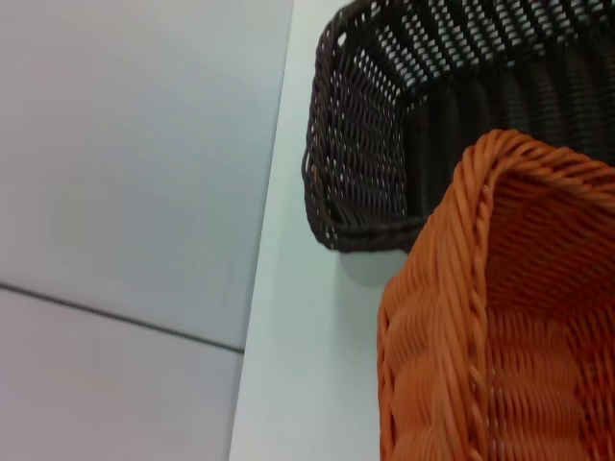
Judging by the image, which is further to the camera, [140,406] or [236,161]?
[236,161]

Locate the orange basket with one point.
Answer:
(500, 318)

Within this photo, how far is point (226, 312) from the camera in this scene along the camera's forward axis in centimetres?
50.8

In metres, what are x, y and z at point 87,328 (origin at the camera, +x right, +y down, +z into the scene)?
(-0.144, 0.065, 0.399)

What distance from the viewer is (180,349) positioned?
46.1cm

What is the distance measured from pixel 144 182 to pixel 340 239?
0.571 feet

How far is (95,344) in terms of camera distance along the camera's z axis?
40.2 cm

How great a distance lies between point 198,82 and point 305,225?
0.521ft

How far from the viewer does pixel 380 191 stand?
1.478ft

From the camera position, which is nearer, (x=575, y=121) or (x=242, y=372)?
(x=575, y=121)

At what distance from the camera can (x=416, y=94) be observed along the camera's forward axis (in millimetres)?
517

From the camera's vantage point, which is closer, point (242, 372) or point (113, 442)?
point (113, 442)

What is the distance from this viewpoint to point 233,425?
19.69 inches

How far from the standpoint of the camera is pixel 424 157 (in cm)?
47.9

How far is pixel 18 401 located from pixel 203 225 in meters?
0.199

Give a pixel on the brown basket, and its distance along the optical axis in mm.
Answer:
(384, 126), 493 mm

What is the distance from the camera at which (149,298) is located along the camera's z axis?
44.3 cm

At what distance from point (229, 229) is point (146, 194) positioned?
95 mm

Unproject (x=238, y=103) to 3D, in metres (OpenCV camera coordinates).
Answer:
(-0.060, -0.125, 0.563)
